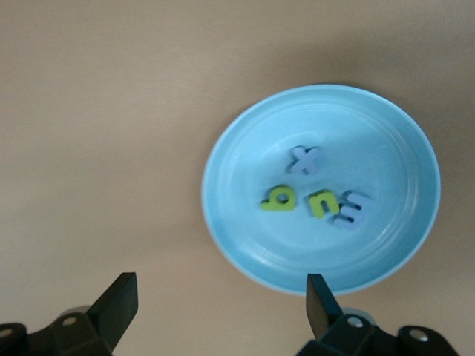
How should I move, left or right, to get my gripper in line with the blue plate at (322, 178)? right
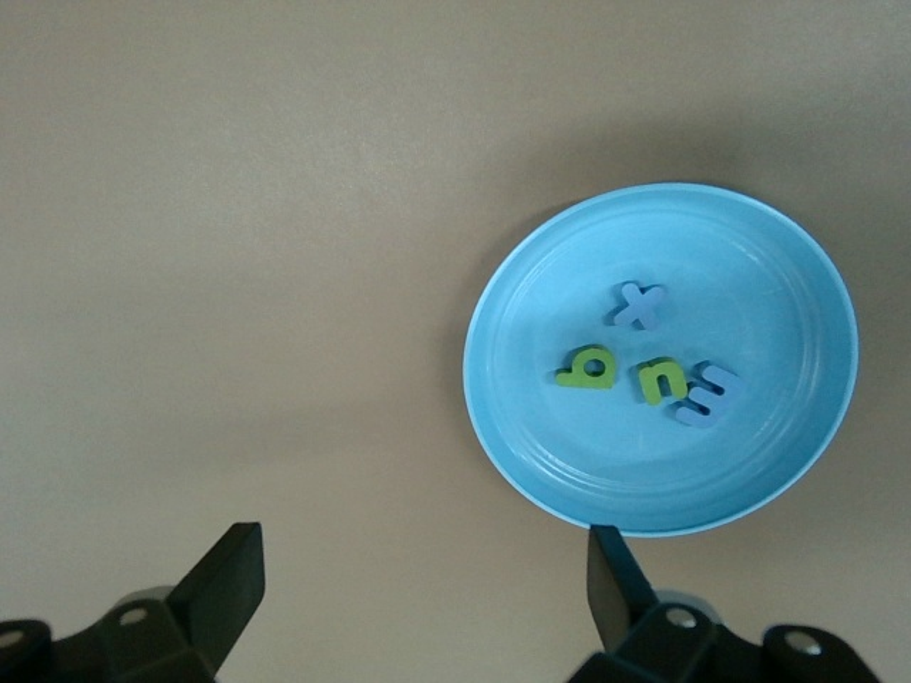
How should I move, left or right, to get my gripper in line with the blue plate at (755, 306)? right
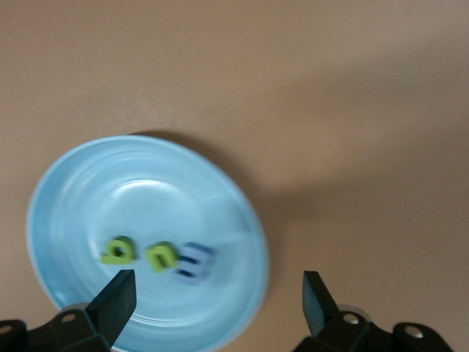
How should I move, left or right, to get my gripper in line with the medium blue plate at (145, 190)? left
